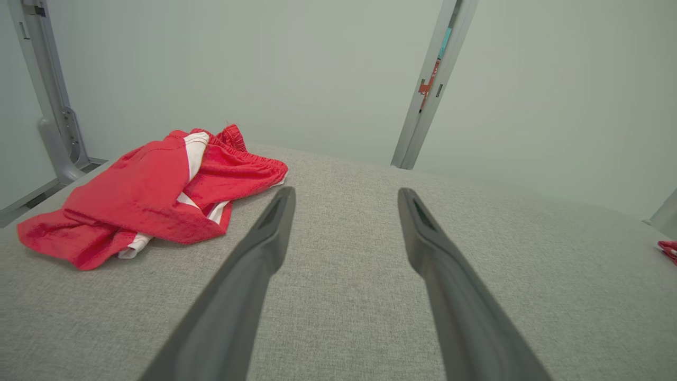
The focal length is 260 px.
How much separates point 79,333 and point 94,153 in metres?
0.904

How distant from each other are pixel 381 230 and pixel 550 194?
2.826 ft

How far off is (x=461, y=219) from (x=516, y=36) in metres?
0.565

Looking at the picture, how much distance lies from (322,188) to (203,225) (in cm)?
16.2

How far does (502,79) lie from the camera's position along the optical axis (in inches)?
26.68

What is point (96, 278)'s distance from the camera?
0.197 meters

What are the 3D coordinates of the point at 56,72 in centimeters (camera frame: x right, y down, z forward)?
(-78.5, -30.5, 67.1)

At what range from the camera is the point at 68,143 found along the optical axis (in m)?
0.752

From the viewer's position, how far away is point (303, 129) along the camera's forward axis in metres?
0.756

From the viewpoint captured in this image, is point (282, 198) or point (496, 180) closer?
point (282, 198)

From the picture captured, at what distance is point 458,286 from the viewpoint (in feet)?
0.210

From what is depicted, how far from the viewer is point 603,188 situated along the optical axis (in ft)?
2.750

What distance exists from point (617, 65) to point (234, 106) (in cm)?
105.0

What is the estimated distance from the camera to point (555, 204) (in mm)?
491

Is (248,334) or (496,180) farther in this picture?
(496,180)

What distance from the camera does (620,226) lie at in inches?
18.39

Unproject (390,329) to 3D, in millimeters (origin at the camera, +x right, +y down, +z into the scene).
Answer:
(41, 118, 205)

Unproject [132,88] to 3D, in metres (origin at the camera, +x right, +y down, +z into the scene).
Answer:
(-0.577, -0.264, 0.702)

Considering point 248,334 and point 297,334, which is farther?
point 297,334

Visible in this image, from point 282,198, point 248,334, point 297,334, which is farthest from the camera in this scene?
point 297,334

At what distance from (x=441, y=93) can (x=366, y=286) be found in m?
0.630

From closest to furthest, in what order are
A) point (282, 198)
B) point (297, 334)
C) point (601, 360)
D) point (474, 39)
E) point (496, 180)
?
point (282, 198), point (297, 334), point (601, 360), point (474, 39), point (496, 180)

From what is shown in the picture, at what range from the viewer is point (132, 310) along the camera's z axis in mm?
182
